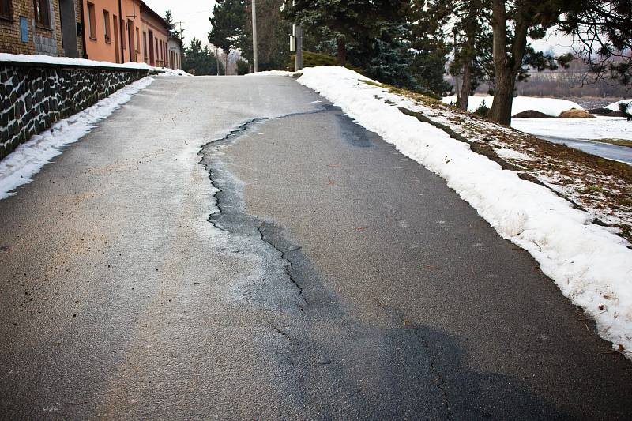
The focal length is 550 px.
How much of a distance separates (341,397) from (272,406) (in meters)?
0.32

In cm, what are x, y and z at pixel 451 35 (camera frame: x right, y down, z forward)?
(479, -618, 1934)

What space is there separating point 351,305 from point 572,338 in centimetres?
129

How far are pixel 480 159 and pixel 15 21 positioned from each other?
39.4 feet

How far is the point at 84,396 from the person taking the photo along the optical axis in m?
2.50

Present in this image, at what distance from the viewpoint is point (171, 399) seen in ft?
8.17

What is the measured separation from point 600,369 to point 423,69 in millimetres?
46872

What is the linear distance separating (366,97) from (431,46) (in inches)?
393

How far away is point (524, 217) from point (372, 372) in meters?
2.73

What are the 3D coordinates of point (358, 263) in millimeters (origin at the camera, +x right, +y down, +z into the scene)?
(318, 398, 4113)

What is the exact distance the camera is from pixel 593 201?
19.1ft

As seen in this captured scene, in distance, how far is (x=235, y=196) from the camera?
5742mm

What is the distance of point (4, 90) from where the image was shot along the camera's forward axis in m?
6.95

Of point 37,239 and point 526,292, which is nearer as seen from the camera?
point 526,292

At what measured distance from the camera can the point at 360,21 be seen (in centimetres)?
2153

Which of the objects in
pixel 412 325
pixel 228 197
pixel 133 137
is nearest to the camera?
pixel 412 325

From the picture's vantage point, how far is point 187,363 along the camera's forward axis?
2.77m

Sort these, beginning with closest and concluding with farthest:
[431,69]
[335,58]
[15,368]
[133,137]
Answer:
1. [15,368]
2. [133,137]
3. [335,58]
4. [431,69]

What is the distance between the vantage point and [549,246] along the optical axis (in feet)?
14.2

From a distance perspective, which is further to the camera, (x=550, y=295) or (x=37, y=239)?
(x=37, y=239)

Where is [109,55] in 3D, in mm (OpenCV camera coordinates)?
(-9207, -6901, 24375)

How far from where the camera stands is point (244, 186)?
6.16 m

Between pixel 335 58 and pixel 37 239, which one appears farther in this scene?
pixel 335 58
